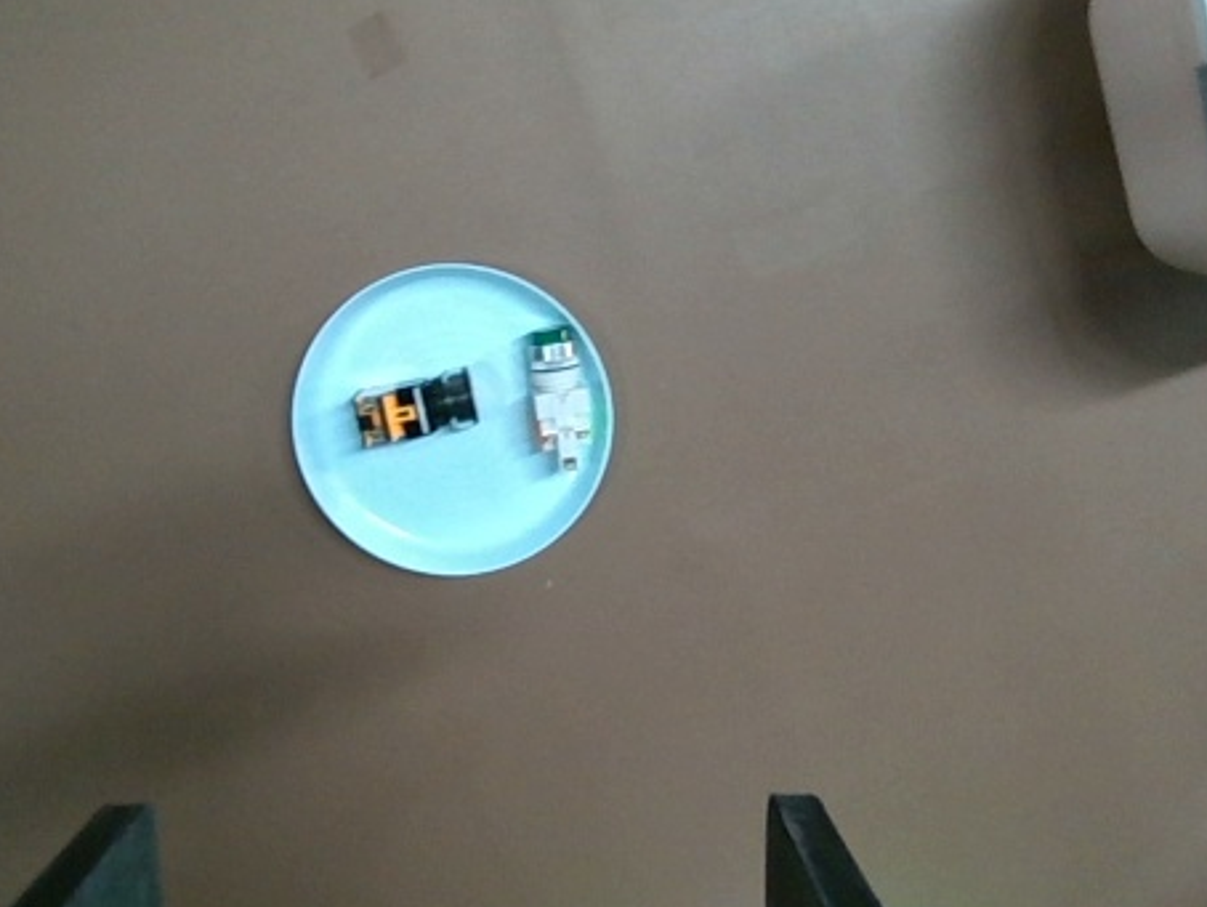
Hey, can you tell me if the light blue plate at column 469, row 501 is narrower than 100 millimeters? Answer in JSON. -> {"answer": false}
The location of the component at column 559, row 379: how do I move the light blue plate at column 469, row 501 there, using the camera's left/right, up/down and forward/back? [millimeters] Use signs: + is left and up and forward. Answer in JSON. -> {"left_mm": -53, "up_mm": 71, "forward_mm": -40}
